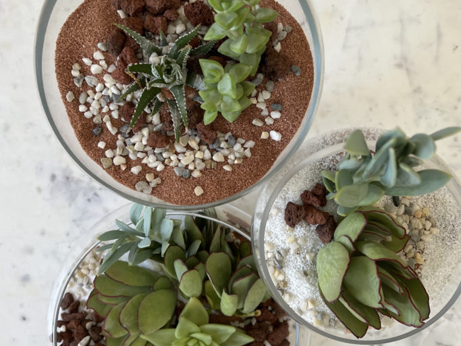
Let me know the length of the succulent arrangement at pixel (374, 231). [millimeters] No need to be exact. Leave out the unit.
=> 114
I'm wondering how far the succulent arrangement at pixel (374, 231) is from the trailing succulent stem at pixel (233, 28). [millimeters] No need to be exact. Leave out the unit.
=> 138
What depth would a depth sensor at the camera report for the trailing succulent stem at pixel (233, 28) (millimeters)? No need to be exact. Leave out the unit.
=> 441
